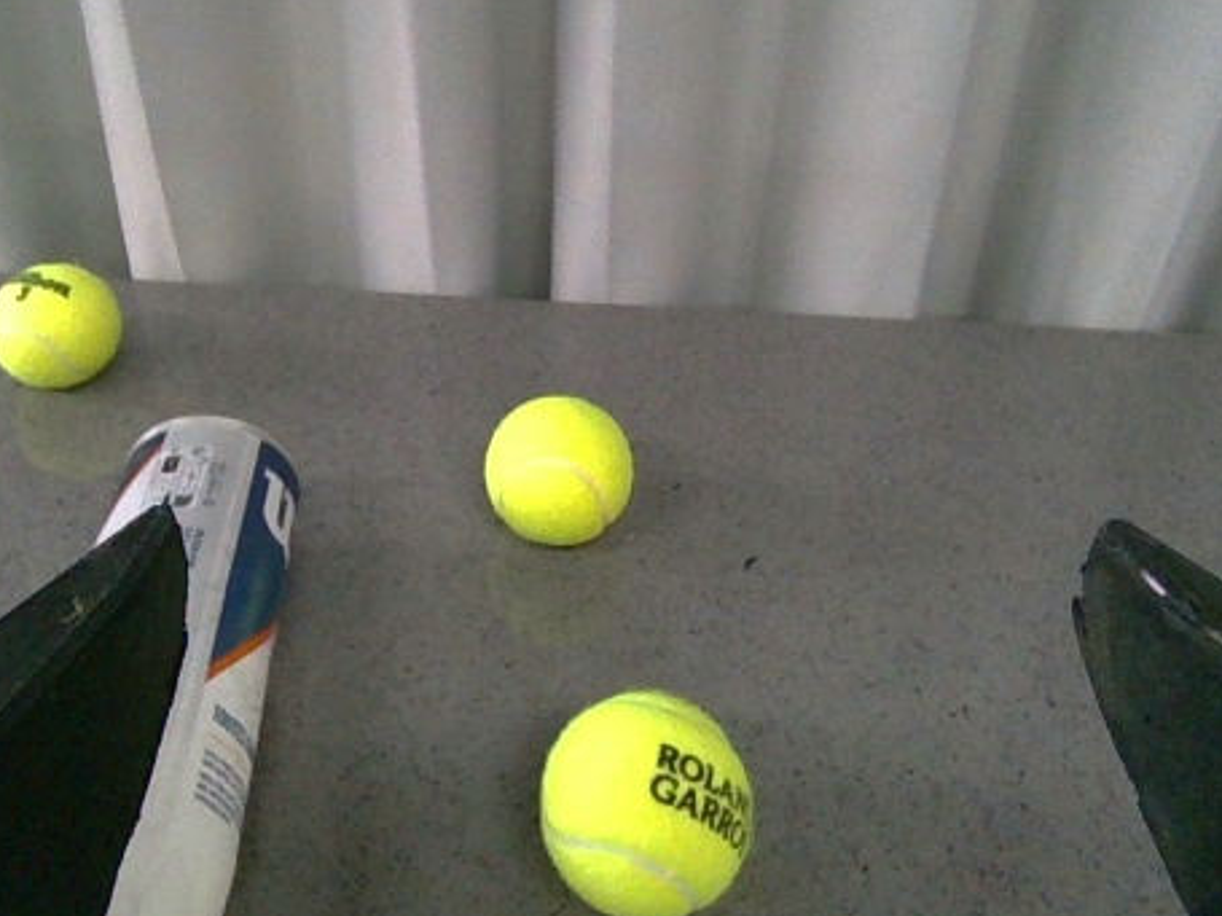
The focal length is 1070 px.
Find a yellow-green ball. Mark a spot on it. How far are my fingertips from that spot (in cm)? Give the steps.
Where the fingertips would meet: at (611, 543), depth ≈ 10.0 cm
Yellow-green ball: at (643, 793), depth ≈ 31.8 cm
Ahead = object depth − fingertip depth = 31.8 − 10.0 = 21.8 cm
Right of the fingertips ≈ 2.7 cm
Down from the fingertips ≈ 12.4 cm
Total distance = √(ahead² + right² + down²) = √(21.8² + 2.7² + 12.4²) = 25.2 cm
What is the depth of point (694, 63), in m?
0.615
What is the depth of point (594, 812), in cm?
32.1
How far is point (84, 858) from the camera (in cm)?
8.3
